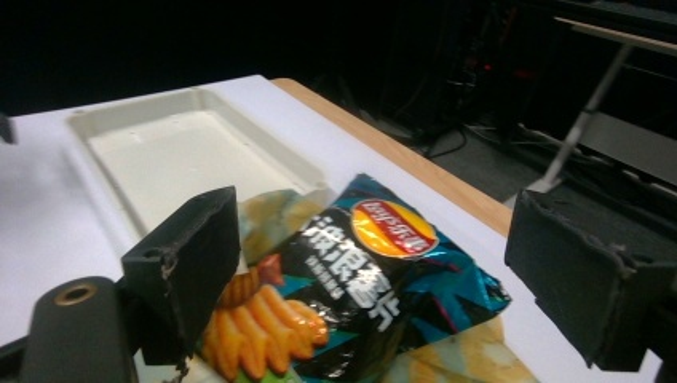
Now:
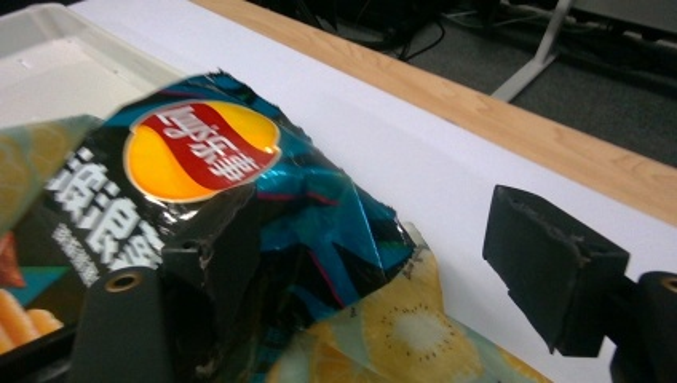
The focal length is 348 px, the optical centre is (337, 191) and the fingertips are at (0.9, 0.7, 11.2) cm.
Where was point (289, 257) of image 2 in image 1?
[423, 299]
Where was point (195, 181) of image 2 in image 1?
[396, 247]
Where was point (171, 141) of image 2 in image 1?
[377, 222]
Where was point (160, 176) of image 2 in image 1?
[375, 240]
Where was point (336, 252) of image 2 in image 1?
[456, 299]
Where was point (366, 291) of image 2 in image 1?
[475, 323]
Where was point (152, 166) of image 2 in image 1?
[370, 234]
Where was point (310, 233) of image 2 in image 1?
[440, 287]
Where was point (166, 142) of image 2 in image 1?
[375, 222]
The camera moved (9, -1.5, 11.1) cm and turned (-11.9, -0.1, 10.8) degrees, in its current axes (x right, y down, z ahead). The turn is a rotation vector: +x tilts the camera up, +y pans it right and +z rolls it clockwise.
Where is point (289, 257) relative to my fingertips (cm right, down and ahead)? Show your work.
Same point in image 1: (423, 299)
Lens distortion: small
With the camera's turn undone = (423, 299) rotated by (11.9, 0.1, -10.8) degrees = (432, 207)
Disparity in x = 432 - 289 = 143 px
Pixels from centre = 432 - 337 = 95 px
Depth = (focal length * move right - pixels from centre * move ahead) / disparity = (348 * 9 - 95 * 11.1) / 143 = (3132 - 1054.5) / 143 = 2077.5 / 143 = 14.5 cm
Right of the camera = (x - centre x) * depth / focal length = (289 - 337) * 14.5 / 348 = -2.0 cm
Down from the camera = (y - centre y) * depth / focal length = (257 - 191) * 14.5 / 348 = 2.8 cm
Offset = (right, down, depth) - fingertips = (-2.0, 2.8, 14.5) - (0.9, 0.7, 11.2) = (-2.9, 2.1, 3.3) cm
Is that point where the fingertips would close? no
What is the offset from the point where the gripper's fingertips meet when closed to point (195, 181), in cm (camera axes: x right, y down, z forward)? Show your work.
Same point in image 1: (396, 247)
Lens distortion: small
With the camera's turn undone = (396, 247) rotated by (11.9, 0.1, -10.8) degrees = (399, 163)
Disparity in x = 399 - 195 = 204 px
Pixels from centre = 399 - 337 = 62 px
Depth = (focal length * move right - pixels from centre * move ahead) / disparity = (348 * 9 - 62 * 11.1) / 204 = (3132 - 688.2) / 204 = 2443.8 / 204 = 12.0 cm
Right of the camera = (x - centre x) * depth / focal length = (195 - 337) * 12.0 / 348 = -4.9 cm
Down from the camera = (y - centre y) * depth / focal length = (181 - 191) * 12.0 / 348 = -0.3 cm
Offset = (right, down, depth) - fingertips = (-4.9, -0.3, 12.0) - (0.9, 0.7, 11.2) = (-5.8, -1.0, 0.8) cm
Is that point where the fingertips would close? no
